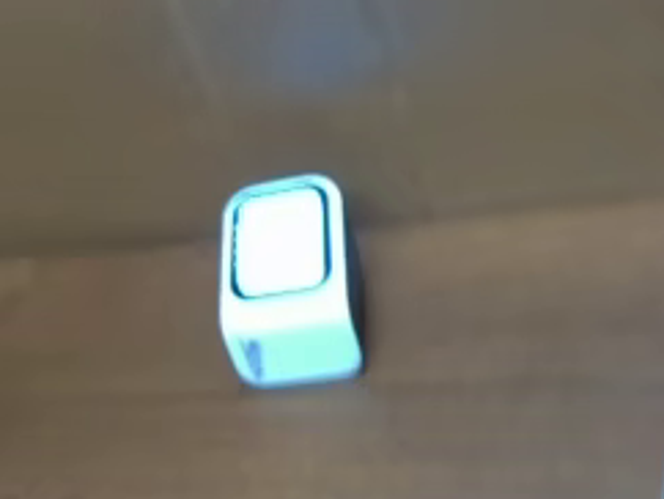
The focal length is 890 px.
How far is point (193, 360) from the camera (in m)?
0.671
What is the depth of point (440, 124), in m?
0.663
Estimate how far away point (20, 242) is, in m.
0.881
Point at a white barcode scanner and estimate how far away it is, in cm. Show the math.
Position in the image: (289, 297)
Opposite edges: (280, 180), (295, 385)
Span in pixels = √((295 - 280)² + (385 - 180)²) = 206 px
Actual span ≈ 14.5 cm
Distance = focal length × actual span / span in pixels = 890 × 14.5 / 206 = 62.6 cm
